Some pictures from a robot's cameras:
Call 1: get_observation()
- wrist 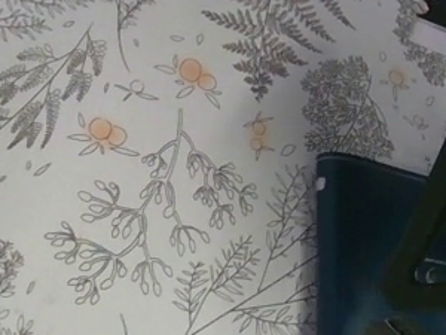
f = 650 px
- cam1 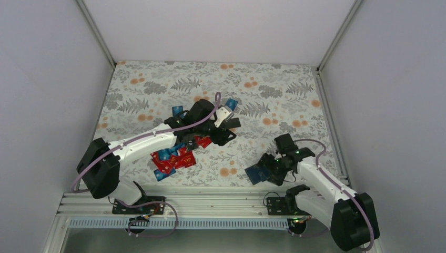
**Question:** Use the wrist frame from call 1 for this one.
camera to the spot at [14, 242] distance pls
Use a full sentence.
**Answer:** The range from the camera to the spot at [14, 242] is 0.25 m.

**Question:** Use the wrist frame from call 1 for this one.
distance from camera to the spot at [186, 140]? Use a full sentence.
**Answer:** The camera sees the spot at [186, 140] at a depth of 0.30 m.

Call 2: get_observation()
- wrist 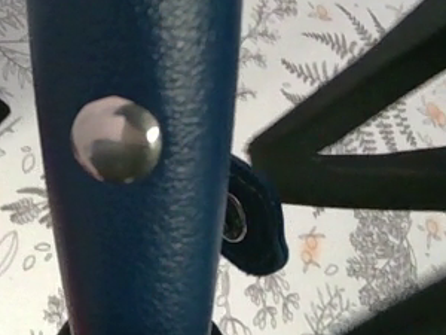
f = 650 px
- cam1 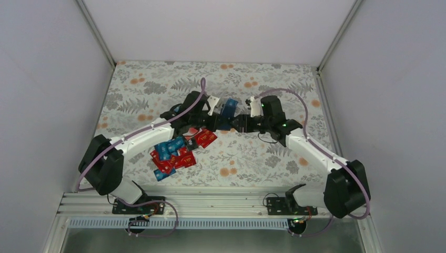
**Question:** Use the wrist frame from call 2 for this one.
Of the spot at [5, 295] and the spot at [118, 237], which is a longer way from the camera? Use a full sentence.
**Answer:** Between the spot at [5, 295] and the spot at [118, 237], the object deeper in the scene is the spot at [5, 295].

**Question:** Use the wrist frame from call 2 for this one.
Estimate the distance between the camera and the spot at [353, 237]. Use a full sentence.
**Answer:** The photo places the spot at [353, 237] at a depth of 0.36 m.

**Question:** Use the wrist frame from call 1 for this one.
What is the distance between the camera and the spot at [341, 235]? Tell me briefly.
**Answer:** The spot at [341, 235] sits 0.31 m from the camera.

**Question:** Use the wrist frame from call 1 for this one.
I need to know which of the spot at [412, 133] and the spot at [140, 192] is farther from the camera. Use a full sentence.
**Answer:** Between the spot at [140, 192] and the spot at [412, 133], the one that lies farther from the camera is the spot at [412, 133].

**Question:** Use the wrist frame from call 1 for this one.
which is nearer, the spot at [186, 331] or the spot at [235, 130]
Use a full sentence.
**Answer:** Looking at the spot at [186, 331] and the spot at [235, 130], the camera sits closer to the spot at [186, 331].

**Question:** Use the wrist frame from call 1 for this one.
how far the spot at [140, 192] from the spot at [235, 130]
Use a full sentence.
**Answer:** The distance from the spot at [140, 192] to the spot at [235, 130] is 0.06 m.

